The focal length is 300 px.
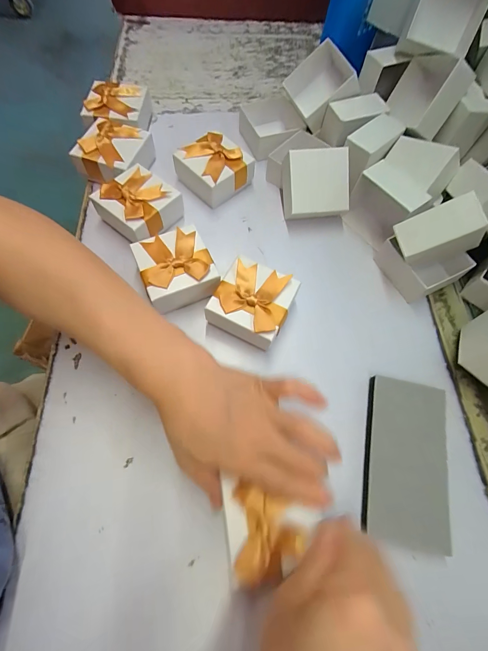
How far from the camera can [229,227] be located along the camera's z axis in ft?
1.212

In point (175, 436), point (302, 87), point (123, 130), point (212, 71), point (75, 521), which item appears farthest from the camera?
point (212, 71)

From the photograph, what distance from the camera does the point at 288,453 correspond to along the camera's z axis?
20.9 cm

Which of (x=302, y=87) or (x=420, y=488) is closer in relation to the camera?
(x=420, y=488)

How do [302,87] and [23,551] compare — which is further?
[302,87]

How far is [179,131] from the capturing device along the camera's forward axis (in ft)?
1.463

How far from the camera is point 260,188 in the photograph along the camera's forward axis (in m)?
0.390

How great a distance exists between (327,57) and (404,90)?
3.97 inches

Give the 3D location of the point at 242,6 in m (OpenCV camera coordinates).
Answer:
(-0.002, -0.577, 0.546)

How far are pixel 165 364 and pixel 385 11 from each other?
0.508 metres

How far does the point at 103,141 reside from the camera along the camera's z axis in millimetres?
353

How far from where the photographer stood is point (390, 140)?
33.6 cm

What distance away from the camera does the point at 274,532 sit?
8.21 inches

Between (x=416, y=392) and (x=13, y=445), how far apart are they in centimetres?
39.0

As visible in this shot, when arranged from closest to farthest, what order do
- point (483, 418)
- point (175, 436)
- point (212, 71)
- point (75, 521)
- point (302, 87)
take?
point (175, 436)
point (75, 521)
point (483, 418)
point (302, 87)
point (212, 71)

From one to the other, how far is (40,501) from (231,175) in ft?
1.194

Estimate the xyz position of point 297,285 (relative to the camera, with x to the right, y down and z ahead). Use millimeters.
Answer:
(52, -39, 294)

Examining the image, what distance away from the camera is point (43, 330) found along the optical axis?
0.698 metres

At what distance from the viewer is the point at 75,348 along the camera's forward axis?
29.5 centimetres

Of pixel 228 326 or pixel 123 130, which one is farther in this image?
pixel 123 130

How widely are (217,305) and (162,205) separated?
135 millimetres

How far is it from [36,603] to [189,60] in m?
0.700

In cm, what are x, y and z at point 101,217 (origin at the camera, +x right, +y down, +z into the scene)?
(-16.3, -12.3, 34.7)
